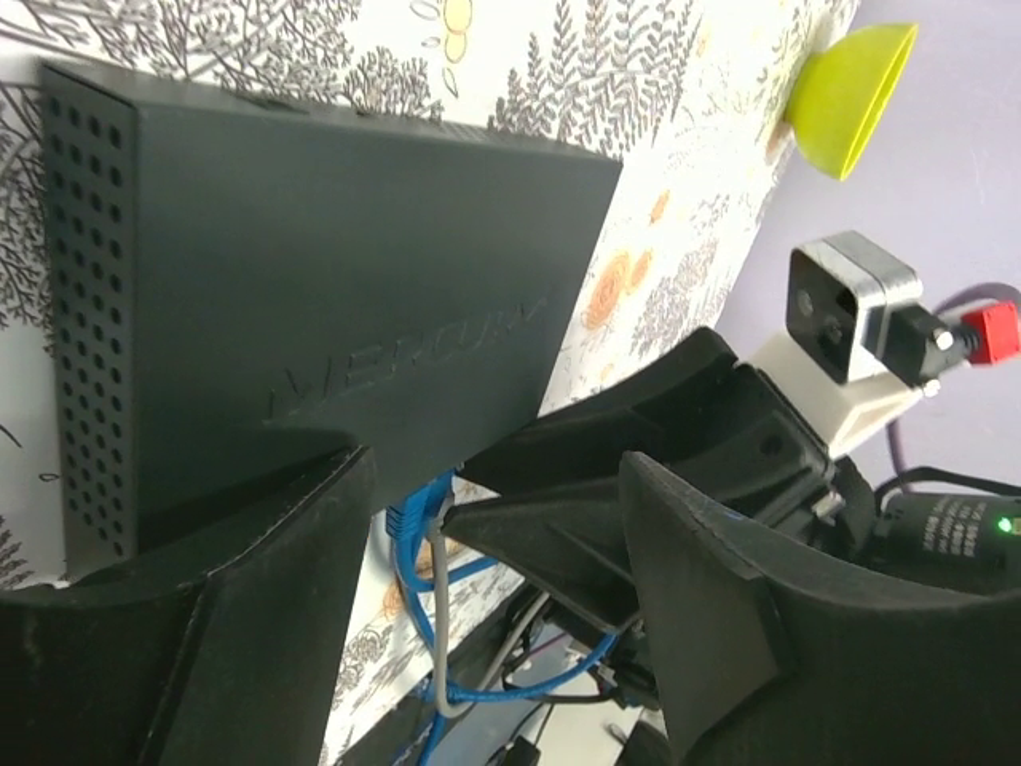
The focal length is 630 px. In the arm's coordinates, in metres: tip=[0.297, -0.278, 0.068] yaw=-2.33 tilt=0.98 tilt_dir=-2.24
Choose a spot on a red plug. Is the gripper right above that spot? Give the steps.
Red plug: at (994, 319)
Where the gripper would land: (405, 417)
Error right in the picture ≈ 0.138 m
Error up in the picture ≈ -0.004 m
Picture right, in the arm's axes = (cos(yaw), sin(yaw)) = (cos(-2.33), sin(-2.33)) = (-0.688, -0.725)
Picture up, in the arm's axes = (-sin(yaw), cos(yaw)) = (0.725, -0.688)
Move = error right · picture right + error up · picture up = 0.138 · (-0.688, -0.725) + (-0.004) · (0.725, -0.688) = (-0.098, -0.097) m
New position = tip + move = (0.297, -0.278) + (-0.098, -0.097) = (0.199, -0.375) m
Distance to move = √((-0.098)² + (-0.097)²) = 0.138 m
Lined up (within 0.02 m)? 0.138 ≥ 0.02, so no
